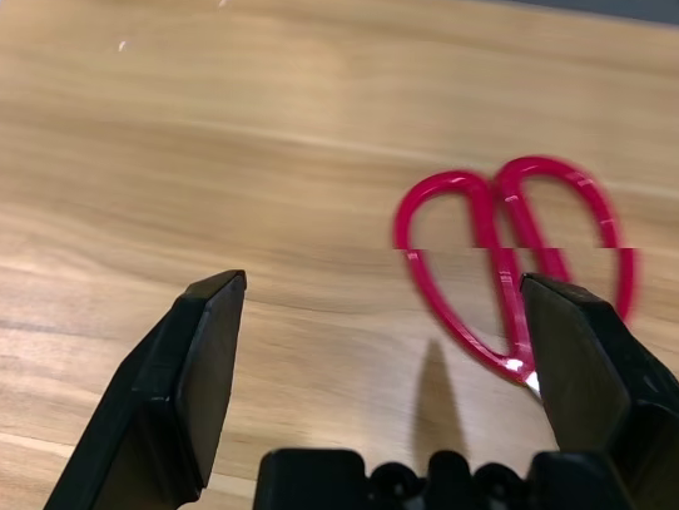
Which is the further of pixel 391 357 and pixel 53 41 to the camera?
pixel 53 41

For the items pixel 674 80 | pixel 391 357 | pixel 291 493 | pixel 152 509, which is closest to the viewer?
pixel 291 493

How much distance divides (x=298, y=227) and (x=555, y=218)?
0.104 metres

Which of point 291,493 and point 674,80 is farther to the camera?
point 674,80

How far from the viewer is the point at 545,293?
0.363 ft

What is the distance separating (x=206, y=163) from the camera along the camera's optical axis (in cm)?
20.9

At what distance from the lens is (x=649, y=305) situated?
18.4cm

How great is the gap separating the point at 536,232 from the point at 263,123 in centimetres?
12.4

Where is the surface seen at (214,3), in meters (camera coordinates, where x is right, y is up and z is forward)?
(-0.061, 0.123, 0.243)

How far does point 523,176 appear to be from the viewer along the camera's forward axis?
0.664ft

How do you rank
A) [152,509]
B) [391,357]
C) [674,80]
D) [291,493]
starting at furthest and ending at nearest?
[674,80] → [391,357] → [152,509] → [291,493]

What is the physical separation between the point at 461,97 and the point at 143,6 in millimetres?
160

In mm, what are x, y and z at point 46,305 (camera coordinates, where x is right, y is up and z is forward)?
(-110, -19, 185)

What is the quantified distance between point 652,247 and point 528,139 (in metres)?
0.067

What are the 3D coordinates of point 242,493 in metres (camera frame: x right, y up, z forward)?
(-0.032, -0.078, 0.160)

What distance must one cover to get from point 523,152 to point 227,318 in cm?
15.5

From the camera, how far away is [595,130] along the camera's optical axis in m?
0.214

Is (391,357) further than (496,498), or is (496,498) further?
(391,357)

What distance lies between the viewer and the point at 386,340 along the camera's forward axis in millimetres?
180

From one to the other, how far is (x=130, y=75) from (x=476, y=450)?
0.703 ft

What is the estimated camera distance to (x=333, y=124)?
0.217m

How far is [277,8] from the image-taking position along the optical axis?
0.242 meters

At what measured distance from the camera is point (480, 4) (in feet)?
0.794
